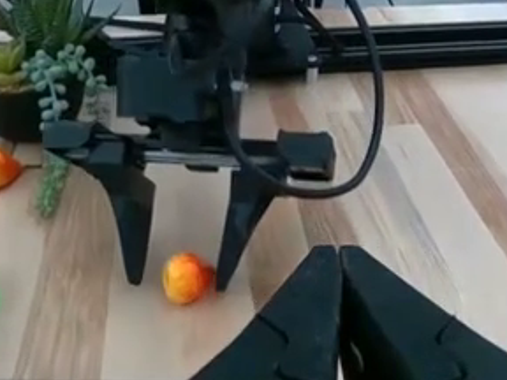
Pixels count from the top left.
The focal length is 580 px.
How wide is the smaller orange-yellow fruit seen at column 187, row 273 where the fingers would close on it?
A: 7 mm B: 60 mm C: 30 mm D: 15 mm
C
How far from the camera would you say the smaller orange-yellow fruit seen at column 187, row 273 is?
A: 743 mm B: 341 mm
B
